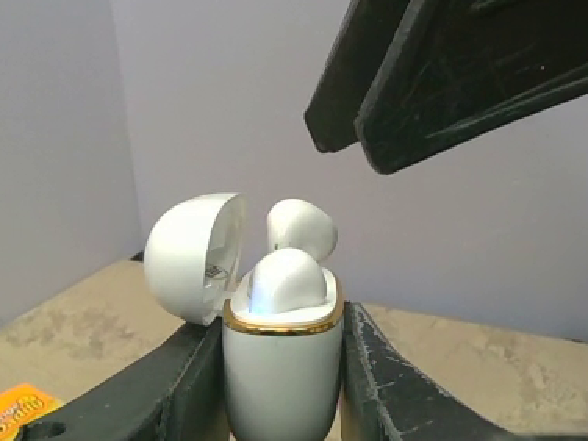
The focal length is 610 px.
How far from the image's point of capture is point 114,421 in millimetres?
79

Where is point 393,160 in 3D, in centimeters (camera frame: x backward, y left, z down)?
(-12.6, -2.1, -1.2)

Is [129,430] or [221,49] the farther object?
[221,49]

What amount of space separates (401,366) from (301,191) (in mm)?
748

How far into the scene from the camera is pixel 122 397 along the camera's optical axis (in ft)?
0.291

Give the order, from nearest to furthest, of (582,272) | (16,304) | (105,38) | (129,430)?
(129,430)
(582,272)
(16,304)
(105,38)

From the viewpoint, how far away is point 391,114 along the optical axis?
12.4 cm

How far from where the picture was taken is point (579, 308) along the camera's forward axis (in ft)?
2.384

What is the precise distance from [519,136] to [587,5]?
60.4cm

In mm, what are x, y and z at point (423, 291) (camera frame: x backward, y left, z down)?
(-811, -173, 95)

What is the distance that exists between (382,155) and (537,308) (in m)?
0.698

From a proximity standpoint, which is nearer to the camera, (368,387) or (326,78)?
(368,387)

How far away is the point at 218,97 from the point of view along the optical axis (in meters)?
0.856

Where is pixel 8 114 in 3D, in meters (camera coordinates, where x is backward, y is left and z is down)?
(-0.755, 0.348, -0.129)

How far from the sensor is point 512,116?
125mm

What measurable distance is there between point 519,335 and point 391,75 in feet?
2.155

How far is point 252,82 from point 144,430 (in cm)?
78.0

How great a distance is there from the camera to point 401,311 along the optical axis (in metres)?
0.772

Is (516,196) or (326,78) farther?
(516,196)

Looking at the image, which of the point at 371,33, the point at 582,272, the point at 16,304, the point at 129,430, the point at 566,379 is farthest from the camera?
the point at 16,304

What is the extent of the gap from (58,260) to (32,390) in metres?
0.313

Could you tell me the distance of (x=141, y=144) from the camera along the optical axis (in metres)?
0.946

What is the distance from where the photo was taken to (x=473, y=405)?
592 mm
